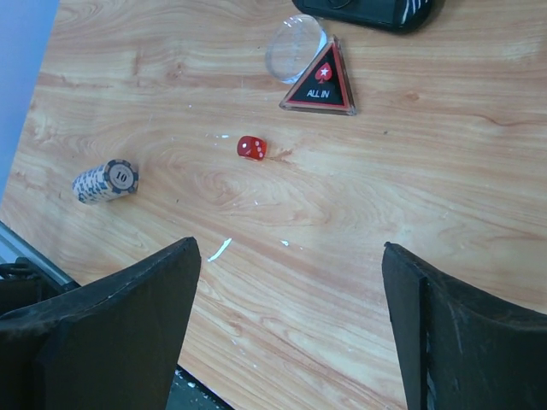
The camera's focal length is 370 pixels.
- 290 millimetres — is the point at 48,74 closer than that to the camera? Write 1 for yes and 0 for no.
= 0
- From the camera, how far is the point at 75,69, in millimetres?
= 585
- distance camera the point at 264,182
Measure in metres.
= 0.309
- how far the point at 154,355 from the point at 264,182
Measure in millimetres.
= 211
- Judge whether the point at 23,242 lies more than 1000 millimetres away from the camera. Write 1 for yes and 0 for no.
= 0
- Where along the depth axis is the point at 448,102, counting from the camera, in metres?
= 0.225
